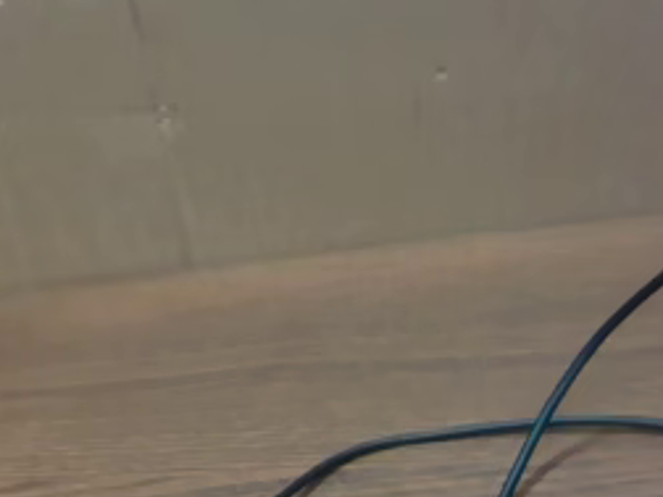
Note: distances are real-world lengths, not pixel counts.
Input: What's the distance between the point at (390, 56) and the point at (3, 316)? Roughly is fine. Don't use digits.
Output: Thirty-four centimetres.
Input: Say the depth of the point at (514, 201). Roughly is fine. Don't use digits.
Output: Sixty-three centimetres.
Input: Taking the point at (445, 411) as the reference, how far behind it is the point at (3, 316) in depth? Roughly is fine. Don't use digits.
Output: Eighteen centimetres.
